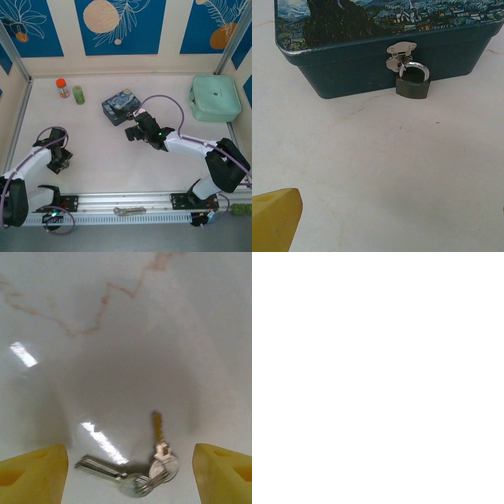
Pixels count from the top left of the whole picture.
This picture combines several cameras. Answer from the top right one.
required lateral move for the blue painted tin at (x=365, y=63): Left
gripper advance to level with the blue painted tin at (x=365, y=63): 10.3 cm
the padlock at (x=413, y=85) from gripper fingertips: 11.9 cm
